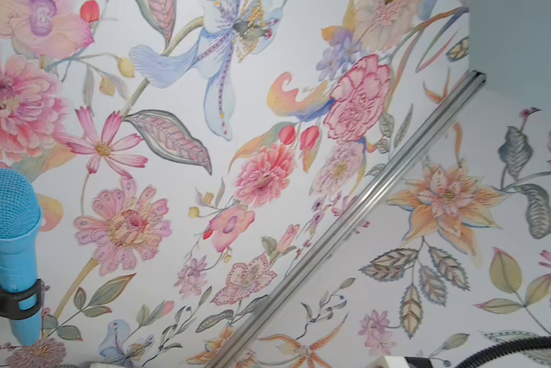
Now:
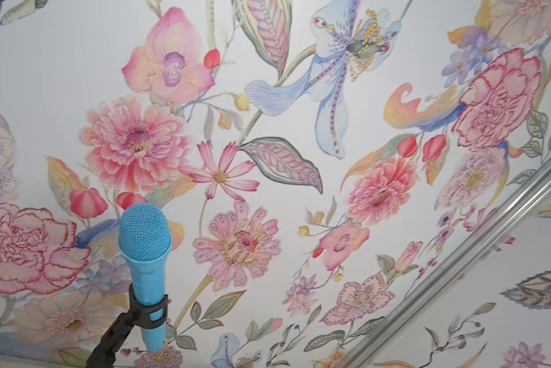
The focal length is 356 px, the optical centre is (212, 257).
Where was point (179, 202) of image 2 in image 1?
[55, 175]
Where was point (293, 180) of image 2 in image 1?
[183, 158]
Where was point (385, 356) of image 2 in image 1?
[268, 331]
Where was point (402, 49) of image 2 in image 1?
[283, 38]
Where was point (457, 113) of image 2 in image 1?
[328, 107]
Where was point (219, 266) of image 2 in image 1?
[106, 248]
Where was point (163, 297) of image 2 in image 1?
[36, 283]
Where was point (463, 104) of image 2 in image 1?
[332, 99]
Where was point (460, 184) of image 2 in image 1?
[329, 173]
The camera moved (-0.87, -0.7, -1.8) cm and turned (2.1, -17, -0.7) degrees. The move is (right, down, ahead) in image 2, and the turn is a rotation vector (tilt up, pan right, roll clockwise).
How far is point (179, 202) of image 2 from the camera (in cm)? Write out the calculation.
Match in image 1: (55, 175)
Lens distortion: small
With the camera's turn undone = (55, 175) rotated by (-2.1, 17, 0.7) degrees = (171, 193)
Parallax in y = 193 - 202 = -9 px, too small to triangulate
Depth ~ 46.7 cm
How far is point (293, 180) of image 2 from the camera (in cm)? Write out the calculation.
Match in image 1: (183, 158)
Lens distortion: small, but non-square pixels can throw off triangulation
Depth ~ 50.9 cm
